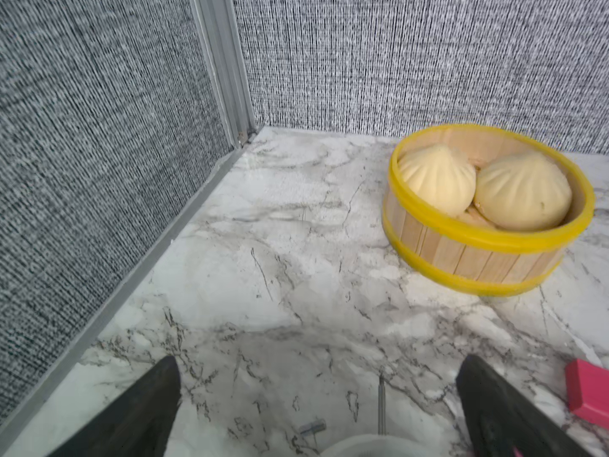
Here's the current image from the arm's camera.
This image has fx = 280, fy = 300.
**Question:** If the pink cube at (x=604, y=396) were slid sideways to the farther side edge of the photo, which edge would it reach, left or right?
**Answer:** left

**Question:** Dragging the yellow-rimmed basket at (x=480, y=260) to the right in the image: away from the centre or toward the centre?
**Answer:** away from the centre

